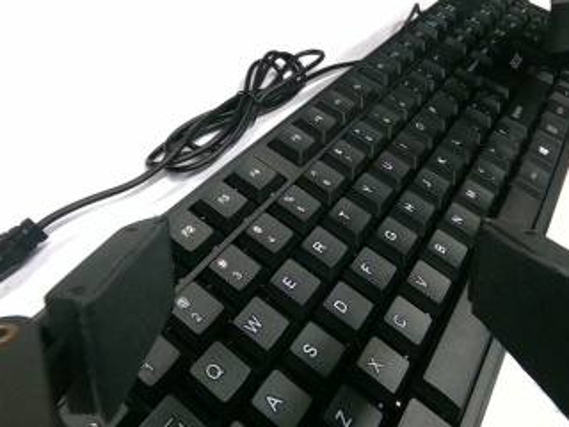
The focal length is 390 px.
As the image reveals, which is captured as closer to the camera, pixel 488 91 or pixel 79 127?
pixel 79 127

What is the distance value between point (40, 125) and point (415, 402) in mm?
201

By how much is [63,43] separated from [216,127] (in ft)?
0.385

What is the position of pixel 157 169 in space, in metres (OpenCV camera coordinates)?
(-0.056, -0.019, 0.168)

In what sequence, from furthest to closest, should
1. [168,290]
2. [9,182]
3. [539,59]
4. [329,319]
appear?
[539,59], [9,182], [329,319], [168,290]

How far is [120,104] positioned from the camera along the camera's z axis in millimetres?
205

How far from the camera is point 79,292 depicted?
0.061m

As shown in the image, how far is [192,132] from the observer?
0.613 ft

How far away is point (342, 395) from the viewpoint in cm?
11.4

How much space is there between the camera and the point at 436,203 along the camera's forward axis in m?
0.167

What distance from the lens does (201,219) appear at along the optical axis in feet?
0.480

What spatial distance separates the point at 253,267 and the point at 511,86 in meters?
0.208

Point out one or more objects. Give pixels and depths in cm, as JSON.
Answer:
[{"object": "keys", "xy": [374, 178], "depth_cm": 16.7}]

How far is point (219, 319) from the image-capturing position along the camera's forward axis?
0.401 ft

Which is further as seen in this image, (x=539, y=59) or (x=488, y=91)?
(x=539, y=59)

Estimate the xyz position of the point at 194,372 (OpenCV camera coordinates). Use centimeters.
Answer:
(-2.6, 4.6, 11.1)

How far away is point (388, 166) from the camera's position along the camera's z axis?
0.571ft

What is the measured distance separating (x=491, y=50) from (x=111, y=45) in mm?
250
